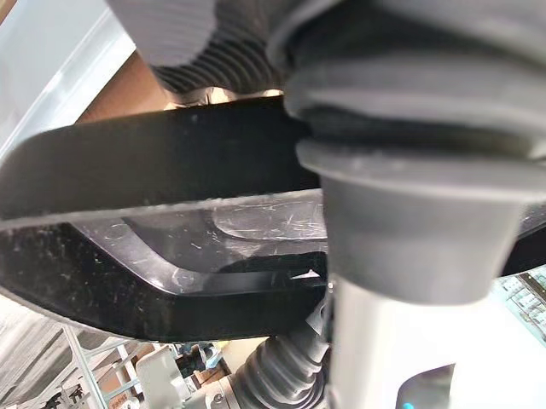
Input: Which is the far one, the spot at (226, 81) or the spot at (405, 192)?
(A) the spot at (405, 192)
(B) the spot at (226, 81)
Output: (B) the spot at (226, 81)
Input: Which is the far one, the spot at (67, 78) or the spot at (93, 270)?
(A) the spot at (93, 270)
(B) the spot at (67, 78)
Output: (B) the spot at (67, 78)
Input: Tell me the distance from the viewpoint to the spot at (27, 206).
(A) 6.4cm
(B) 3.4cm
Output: (A) 6.4cm
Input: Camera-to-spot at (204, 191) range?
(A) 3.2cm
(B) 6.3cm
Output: (B) 6.3cm
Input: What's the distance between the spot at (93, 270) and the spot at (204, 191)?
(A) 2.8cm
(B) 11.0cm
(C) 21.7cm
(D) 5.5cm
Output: (B) 11.0cm
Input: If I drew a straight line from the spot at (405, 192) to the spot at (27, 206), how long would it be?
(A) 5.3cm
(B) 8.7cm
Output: (B) 8.7cm
